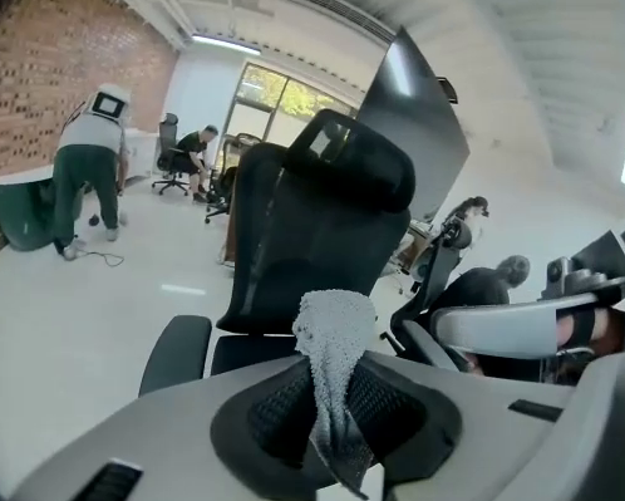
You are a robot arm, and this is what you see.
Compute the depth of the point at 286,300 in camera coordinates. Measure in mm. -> The depth is 517 millimetres.
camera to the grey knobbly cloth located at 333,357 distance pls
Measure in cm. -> Close to 9.1 centimetres.
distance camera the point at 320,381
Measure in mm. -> The depth is 90 millimetres.
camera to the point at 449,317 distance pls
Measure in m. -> Approximately 0.095 metres.
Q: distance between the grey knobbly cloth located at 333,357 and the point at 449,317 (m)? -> Roughly 0.076 metres in a straight line.
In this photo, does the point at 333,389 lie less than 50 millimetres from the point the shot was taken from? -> no
